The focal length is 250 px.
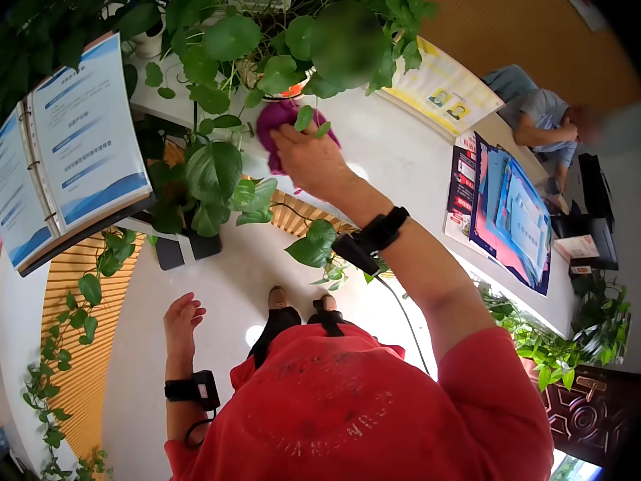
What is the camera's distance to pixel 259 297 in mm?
1219

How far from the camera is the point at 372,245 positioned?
0.312 m

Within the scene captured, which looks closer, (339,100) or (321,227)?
(339,100)

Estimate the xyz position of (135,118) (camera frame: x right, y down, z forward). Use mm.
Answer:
(-348, -235, 328)

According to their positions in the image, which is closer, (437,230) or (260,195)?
(437,230)

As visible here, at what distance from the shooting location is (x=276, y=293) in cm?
115.7

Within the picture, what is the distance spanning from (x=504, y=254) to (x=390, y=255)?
1.091 ft

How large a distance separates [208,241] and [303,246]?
68.3 cm

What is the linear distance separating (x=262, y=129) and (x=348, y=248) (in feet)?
0.698

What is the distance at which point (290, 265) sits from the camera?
120.1 centimetres

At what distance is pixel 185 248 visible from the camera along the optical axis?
1.083m

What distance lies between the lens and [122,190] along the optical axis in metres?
0.297

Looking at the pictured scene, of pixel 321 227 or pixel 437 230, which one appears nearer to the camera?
pixel 437 230

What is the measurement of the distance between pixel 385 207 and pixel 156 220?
785mm

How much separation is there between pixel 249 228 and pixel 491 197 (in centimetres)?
103.0

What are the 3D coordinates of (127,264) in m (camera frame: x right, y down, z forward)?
(-1.029, 0.133, 1.026)

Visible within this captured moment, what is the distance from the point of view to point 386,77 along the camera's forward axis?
0.173m

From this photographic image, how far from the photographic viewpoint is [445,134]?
41.4 centimetres

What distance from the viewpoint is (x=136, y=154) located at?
281 millimetres

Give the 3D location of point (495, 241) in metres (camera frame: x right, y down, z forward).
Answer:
(0.367, 0.004, 0.422)

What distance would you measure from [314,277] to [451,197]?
895mm
